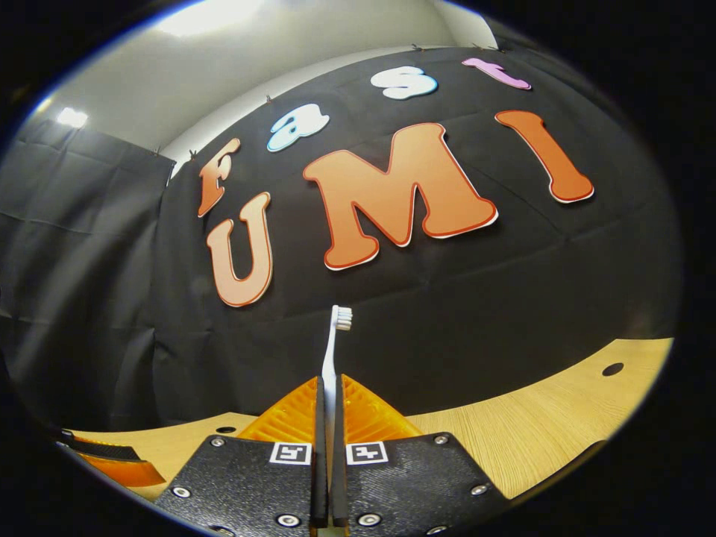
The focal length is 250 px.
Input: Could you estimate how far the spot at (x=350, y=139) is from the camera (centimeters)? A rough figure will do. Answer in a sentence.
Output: The spot at (x=350, y=139) is at a depth of 52 cm.
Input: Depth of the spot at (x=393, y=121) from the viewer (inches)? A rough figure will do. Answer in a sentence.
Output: The spot at (x=393, y=121) has a depth from the camera of 19 in.
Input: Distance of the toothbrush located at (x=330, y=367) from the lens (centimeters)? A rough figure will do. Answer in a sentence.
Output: The depth of the toothbrush located at (x=330, y=367) is 14 cm.
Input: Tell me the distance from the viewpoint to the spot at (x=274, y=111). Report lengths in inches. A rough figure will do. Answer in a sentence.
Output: The spot at (x=274, y=111) sits 27 in from the camera.
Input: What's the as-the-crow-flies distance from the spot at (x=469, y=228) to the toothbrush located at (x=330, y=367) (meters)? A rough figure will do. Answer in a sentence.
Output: As the crow flies, the spot at (x=469, y=228) to the toothbrush located at (x=330, y=367) is 0.37 m.
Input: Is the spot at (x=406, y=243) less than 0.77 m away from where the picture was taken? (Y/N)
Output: Y
